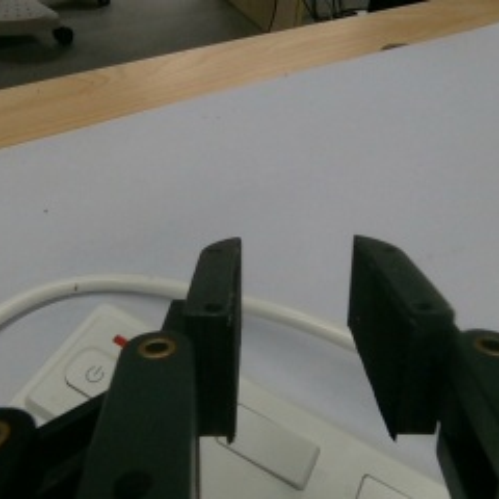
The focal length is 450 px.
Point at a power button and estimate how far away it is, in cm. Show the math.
Position in the image: (90, 369)
Edges: (80, 392), (99, 353)
Apparent size = sqrt((99 - 80)^2 + (392 - 353)^2) = 43 px
Real size: about 1.3 cm
Distance = focal length * real size / apparent size = 450 * 1.3 / 43 = 13.6 cm
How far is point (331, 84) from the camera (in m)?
0.320
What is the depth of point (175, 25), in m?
1.656
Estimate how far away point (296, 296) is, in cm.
20.3
